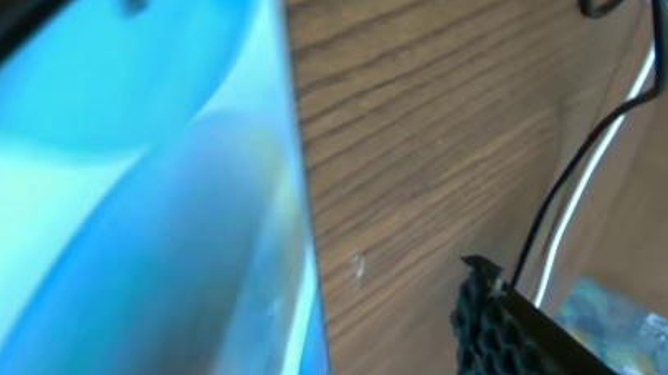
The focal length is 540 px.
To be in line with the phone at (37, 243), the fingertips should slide 0.027 m left.
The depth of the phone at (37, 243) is 0.059 m.
